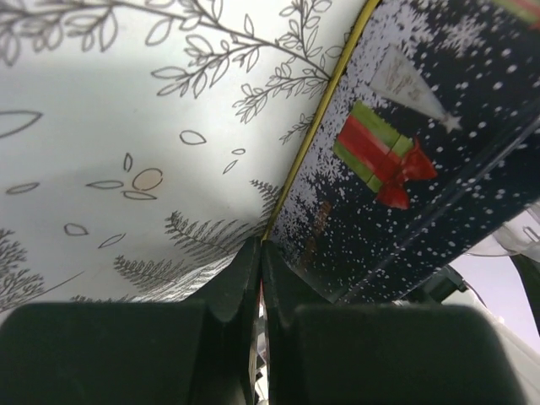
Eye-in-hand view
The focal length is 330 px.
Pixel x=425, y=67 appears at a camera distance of 3 in.
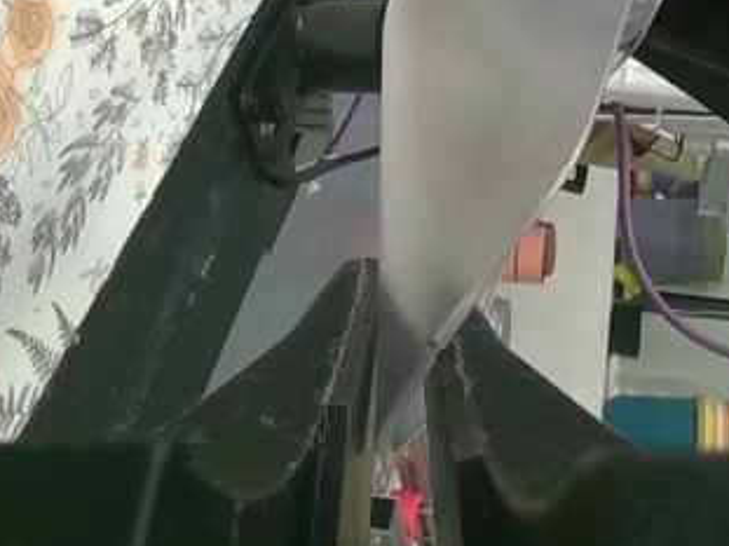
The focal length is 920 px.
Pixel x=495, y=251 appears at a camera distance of 5 in.
